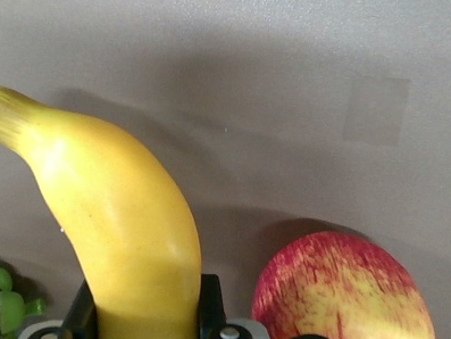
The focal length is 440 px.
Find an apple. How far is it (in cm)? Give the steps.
Position in the image: (336, 286)
Edges: (263, 270), (434, 338)
Size in pixels = sqrt((434 - 263)^2 + (338 - 270)^2) = 184 px
Physical size ≈ 6.7 cm
Depth = focal length * physical size / size in pixels = 440 * 6.7 / 184 = 16.0 cm
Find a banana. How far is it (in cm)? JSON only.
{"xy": [122, 212], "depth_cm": 12.8}
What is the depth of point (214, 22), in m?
0.184
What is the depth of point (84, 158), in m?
0.131
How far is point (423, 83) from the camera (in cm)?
18.2
